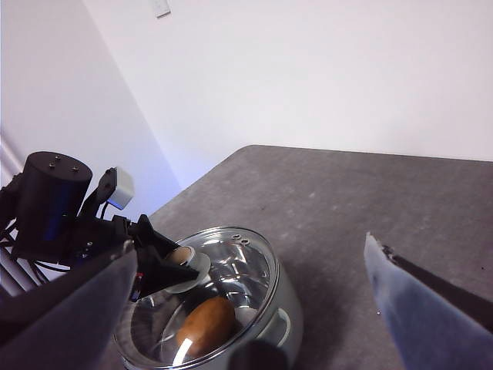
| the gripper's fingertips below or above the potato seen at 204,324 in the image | above |
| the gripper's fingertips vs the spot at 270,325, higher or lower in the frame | higher |
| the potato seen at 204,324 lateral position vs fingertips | left: 0.06 meters |
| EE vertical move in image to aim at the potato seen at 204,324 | down |
